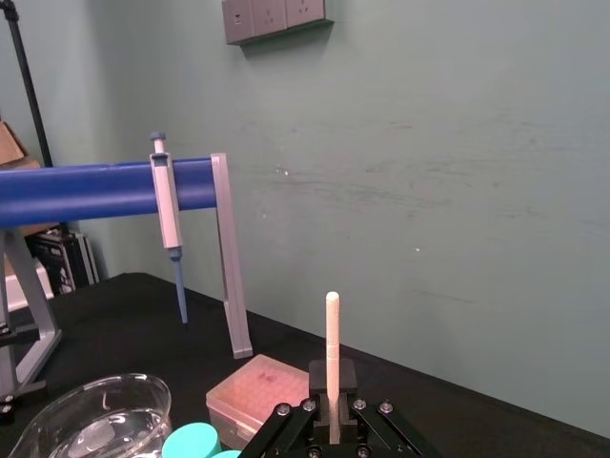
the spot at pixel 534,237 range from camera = 599 millimetres
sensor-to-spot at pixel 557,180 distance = 561 millimetres
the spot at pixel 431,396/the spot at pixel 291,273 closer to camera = The spot at pixel 431,396
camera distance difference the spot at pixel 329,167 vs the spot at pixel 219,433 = 425 millimetres
